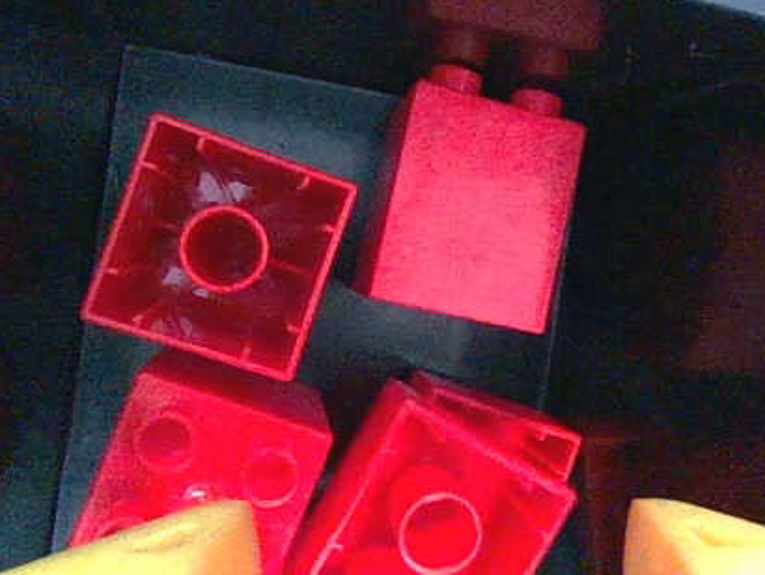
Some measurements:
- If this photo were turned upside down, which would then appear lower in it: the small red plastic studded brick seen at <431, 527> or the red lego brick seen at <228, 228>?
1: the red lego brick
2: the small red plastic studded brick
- 1
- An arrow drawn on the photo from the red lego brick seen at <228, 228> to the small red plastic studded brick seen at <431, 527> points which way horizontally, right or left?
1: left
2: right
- 2
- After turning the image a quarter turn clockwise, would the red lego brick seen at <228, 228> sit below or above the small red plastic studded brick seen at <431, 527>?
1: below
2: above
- 2
